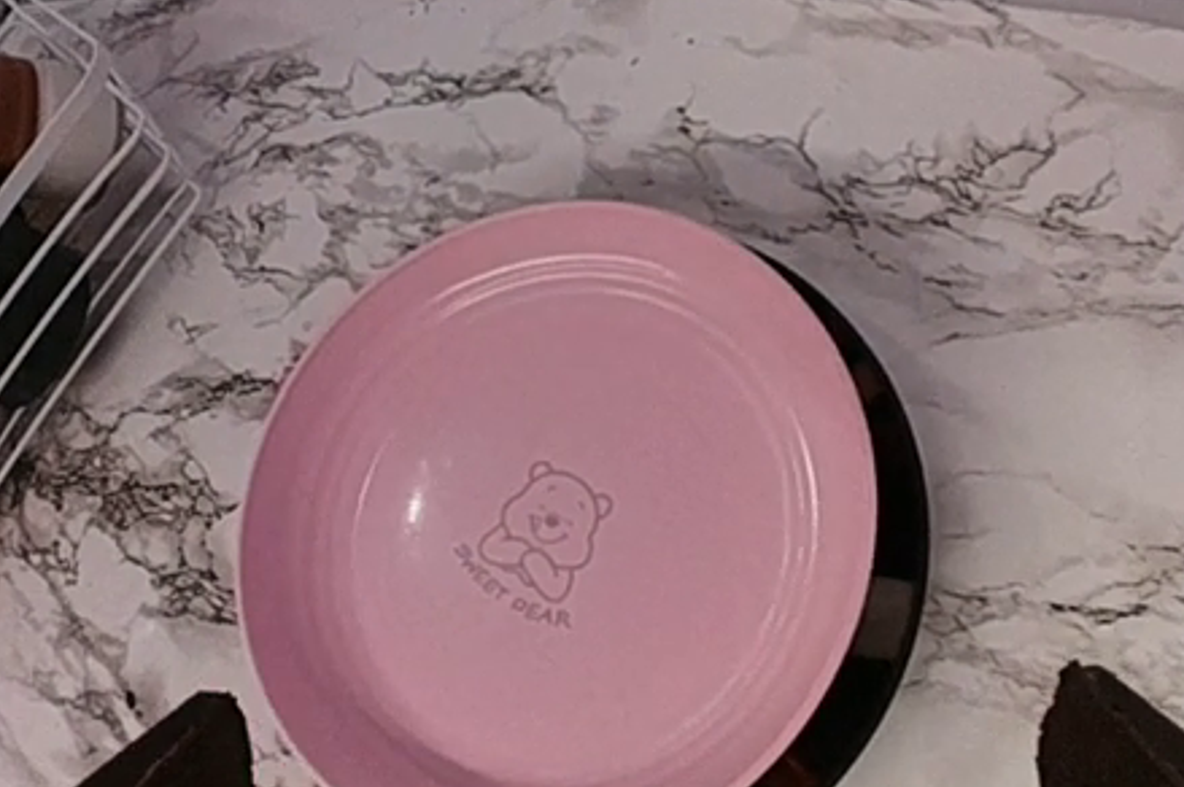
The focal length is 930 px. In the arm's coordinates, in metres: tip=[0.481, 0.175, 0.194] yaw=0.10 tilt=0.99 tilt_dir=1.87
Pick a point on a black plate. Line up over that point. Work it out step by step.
Black plate: at (848, 718)
Spot straight below the gripper: (798, 739)
Error right in the image ~ 0.009 m
Error up in the image ~ 0.004 m
Image right, in the arm's axes = (cos(yaw), sin(yaw)) = (cos(0.10), sin(0.10)) = (0.995, 0.100)
Image up, in the arm's axes = (-sin(yaw), cos(yaw)) = (-0.100, 0.995)
Move = error right * image right + error up * image up = 0.009 * (0.995, 0.100) + 0.004 * (-0.100, 0.995) = (0.009, 0.005) m
Target = tip + move = (0.481, 0.175) + (0.009, 0.005) = (0.490, 0.180) m
Length of the move = sqrt(0.009**2 + 0.005**2) = 0.010 m
Lined up before moving (within 0.02 m)? 0.010 < 0.02, so yes
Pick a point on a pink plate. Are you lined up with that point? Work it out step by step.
Pink plate: at (559, 532)
Spot straight below the gripper: (798, 739)
Error right in the image ~ -0.070 m
Error up in the image ~ 0.062 m
Image right, in the arm's axes = (cos(yaw), sin(yaw)) = (cos(0.10), sin(0.10)) = (0.995, 0.100)
Image up, in the arm's axes = (-sin(yaw), cos(yaw)) = (-0.100, 0.995)
Move = error right * image right + error up * image up = -0.070 * (0.995, 0.100) + 0.062 * (-0.100, 0.995) = (-0.076, 0.055) m
Target = tip + move = (0.481, 0.175) + (-0.076, 0.055) = (0.405, 0.230) m
Length of the move = sqrt((-0.076)**2 + 0.055**2) = 0.094 m
Lined up (within 0.02 m)? 0.094 >= 0.02, so no
